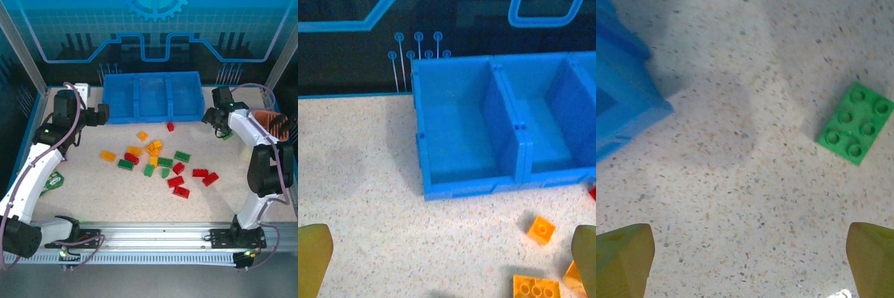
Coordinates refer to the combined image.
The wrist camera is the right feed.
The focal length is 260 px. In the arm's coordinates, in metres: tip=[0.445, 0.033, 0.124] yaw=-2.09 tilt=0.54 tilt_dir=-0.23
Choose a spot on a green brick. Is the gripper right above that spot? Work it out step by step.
Green brick: at (857, 123)
Spot straight below the gripper: (773, 192)
Gap right in the picture ≈ 0.058 m
Gap up in the picture ≈ 0.049 m
Picture right, in the arm's axes = (cos(yaw), sin(yaw)) = (cos(-2.09), sin(-2.09)) = (-0.496, -0.868)
Picture up, in the arm's axes = (-sin(yaw), cos(yaw)) = (0.868, -0.496)
Move = gap right × picture right + gap up × picture up = 0.058 × (-0.496, -0.868) + 0.049 × (0.868, -0.496) = (0.014, -0.075) m
Goal = tip + move = (0.445, 0.033) + (0.014, -0.075) = (0.459, -0.042) m
Length of the move = √(0.014² + (-0.075)²) = 0.076 m
Lined up (within 0.02 m)? 0.076 ≥ 0.02, so no
